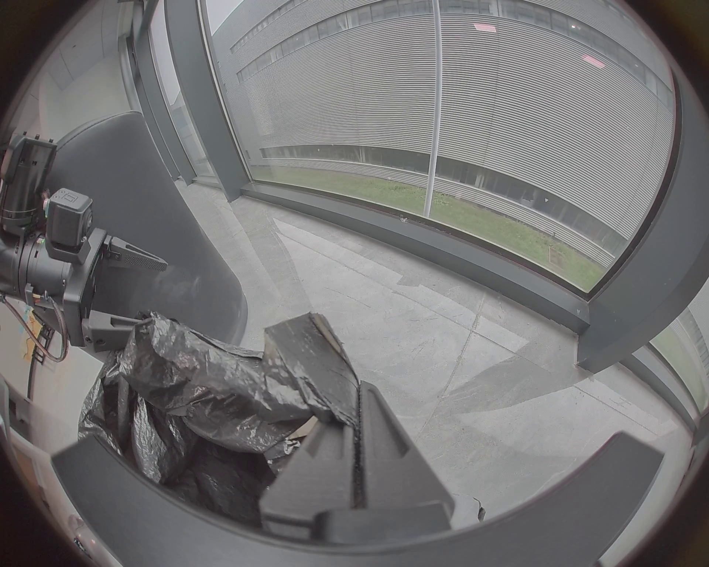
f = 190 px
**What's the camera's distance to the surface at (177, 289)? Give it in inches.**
That's 8 in.

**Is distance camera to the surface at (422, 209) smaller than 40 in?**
Yep.

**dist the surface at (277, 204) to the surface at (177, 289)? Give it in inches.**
Approximately 25 in.

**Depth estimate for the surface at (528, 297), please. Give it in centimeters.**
I'd say 33 cm.

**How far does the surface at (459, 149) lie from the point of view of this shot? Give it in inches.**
12 in.

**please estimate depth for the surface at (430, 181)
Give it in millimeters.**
404 mm, roughly.

